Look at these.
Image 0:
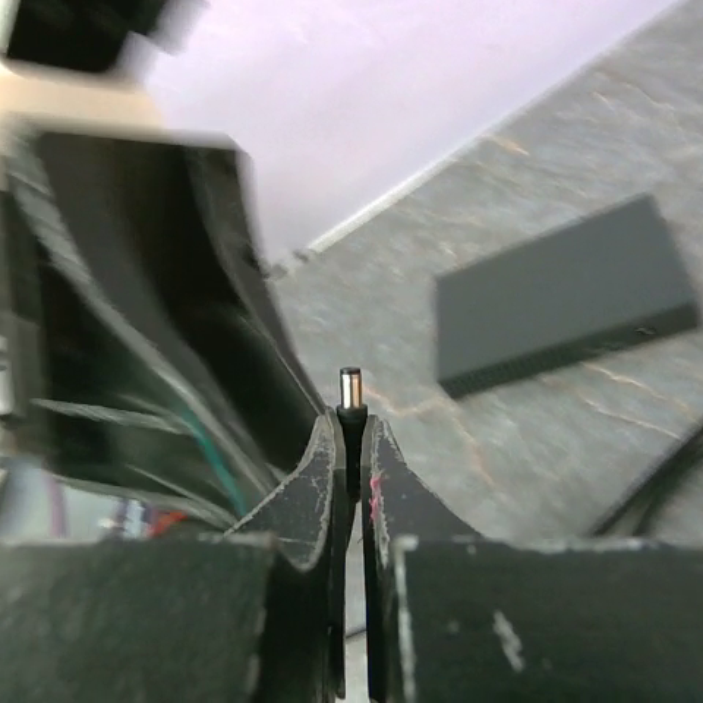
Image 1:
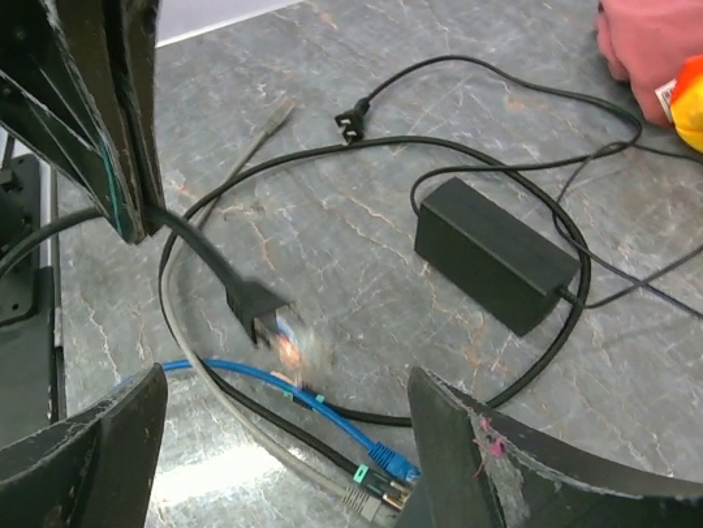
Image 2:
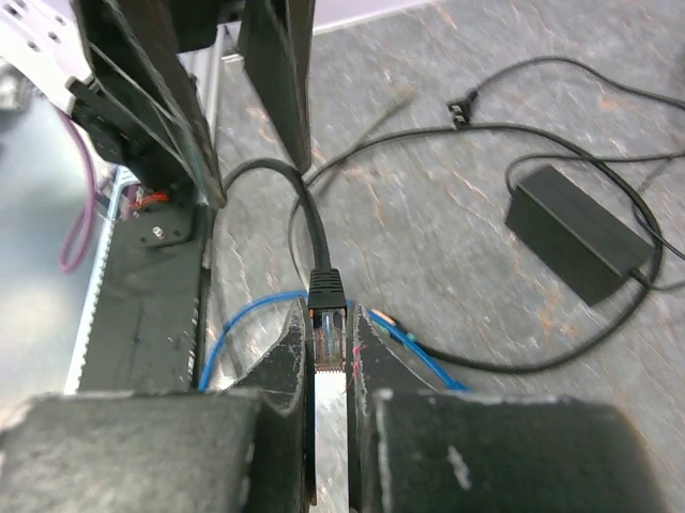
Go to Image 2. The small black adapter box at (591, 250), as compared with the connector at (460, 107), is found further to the right in the image.
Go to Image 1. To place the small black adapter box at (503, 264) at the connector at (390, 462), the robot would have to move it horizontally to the left in the image.
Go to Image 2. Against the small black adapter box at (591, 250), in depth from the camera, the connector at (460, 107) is farther.
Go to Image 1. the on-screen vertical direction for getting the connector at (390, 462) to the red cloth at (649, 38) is up
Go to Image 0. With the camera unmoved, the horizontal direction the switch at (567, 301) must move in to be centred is left.
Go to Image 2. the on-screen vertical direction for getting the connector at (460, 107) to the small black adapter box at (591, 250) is down
